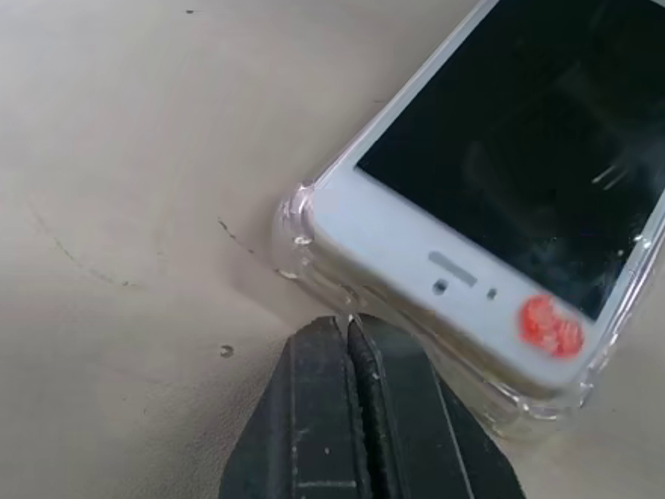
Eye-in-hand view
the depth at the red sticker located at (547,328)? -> 10.1 cm
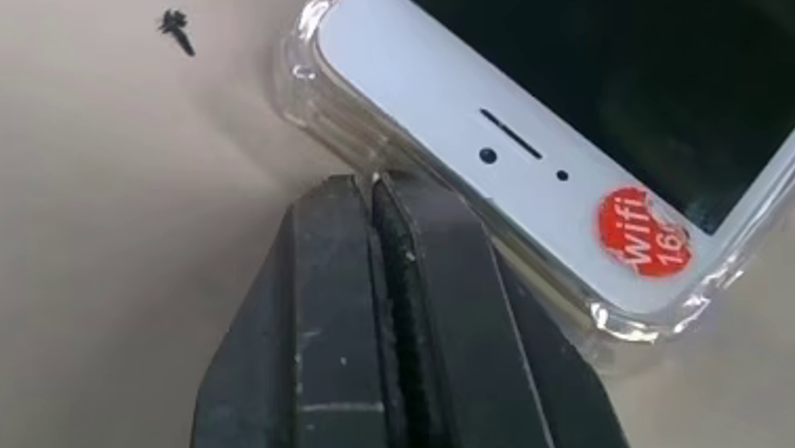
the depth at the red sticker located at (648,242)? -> 9.9 cm
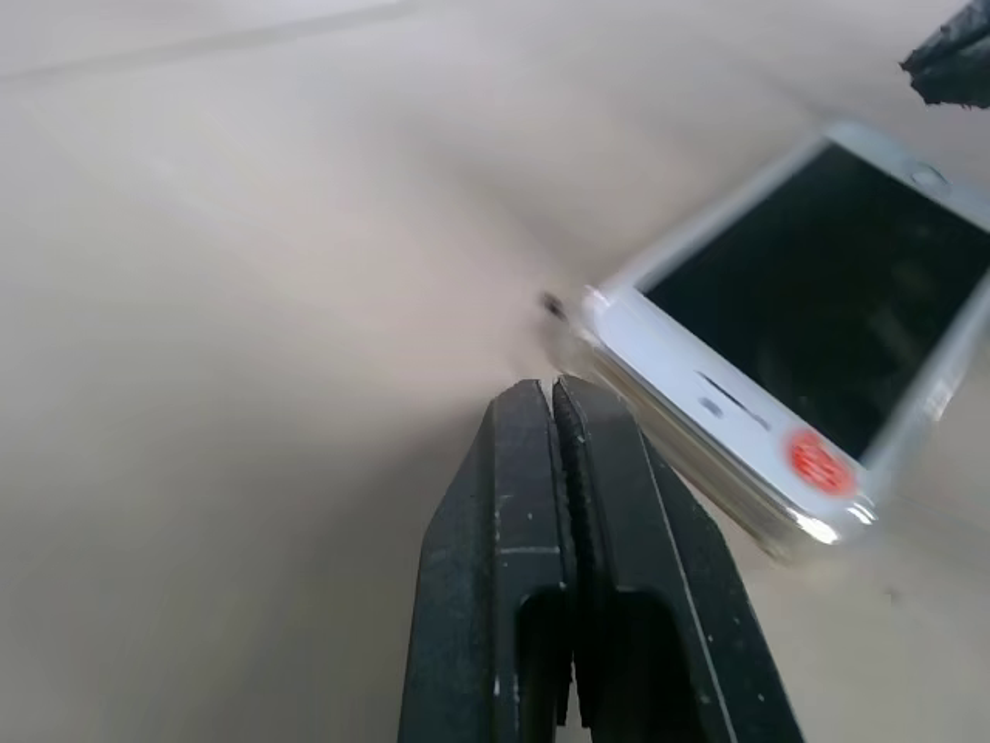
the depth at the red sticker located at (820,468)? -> 10.2 cm
